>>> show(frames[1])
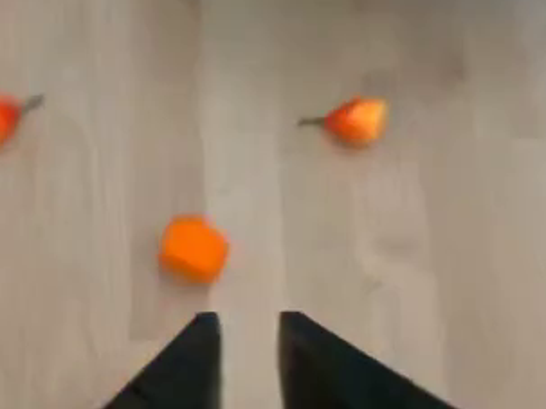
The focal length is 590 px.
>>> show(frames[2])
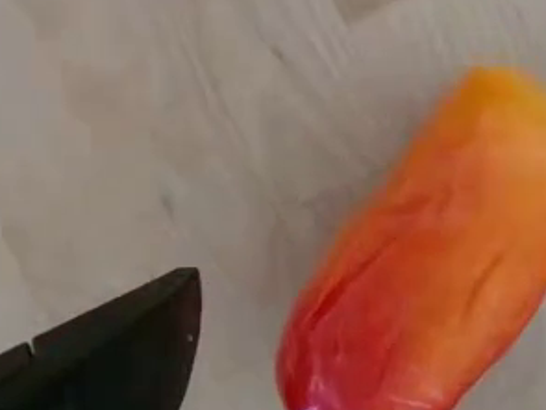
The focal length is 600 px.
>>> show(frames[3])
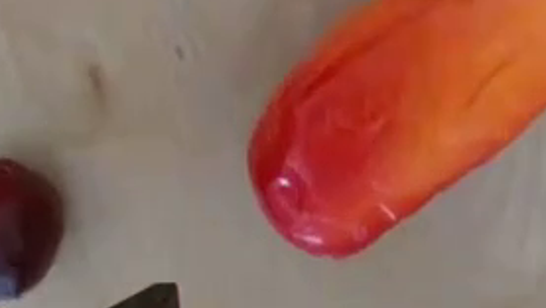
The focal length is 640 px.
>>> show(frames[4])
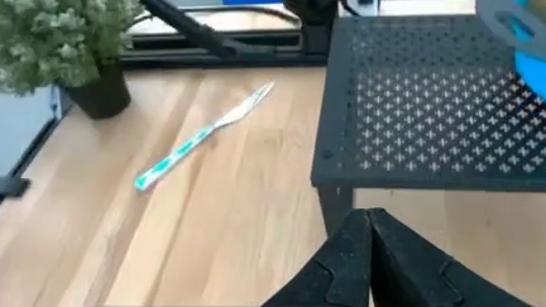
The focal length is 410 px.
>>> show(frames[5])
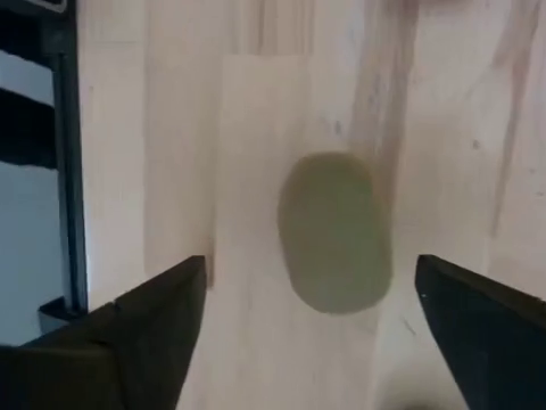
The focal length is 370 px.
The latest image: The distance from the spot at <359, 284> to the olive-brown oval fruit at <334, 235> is 2.9 cm.
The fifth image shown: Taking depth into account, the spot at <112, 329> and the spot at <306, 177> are 14.0 cm apart.
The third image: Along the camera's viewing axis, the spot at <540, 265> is 21.6 cm out.
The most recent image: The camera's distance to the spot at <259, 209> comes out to 20.1 cm.
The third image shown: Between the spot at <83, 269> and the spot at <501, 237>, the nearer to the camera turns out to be the spot at <501, 237>.
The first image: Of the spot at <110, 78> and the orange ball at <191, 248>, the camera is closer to the orange ball at <191, 248>.
